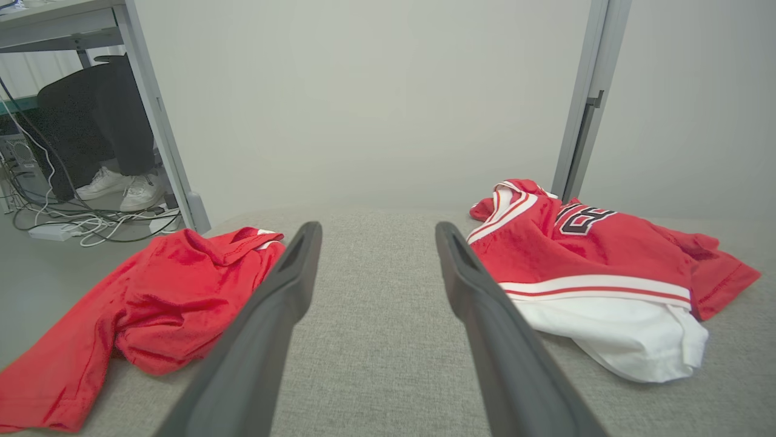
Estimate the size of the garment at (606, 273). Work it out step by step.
Real span ≈ 25.7 cm
Opposite edges: (479, 203), (702, 326)
Span in pixels = sqrt((702 - 479)^2 + (326 - 203)^2) = 255 px
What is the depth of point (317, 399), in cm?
19.5
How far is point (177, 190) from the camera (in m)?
0.864
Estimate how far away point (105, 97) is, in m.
1.091
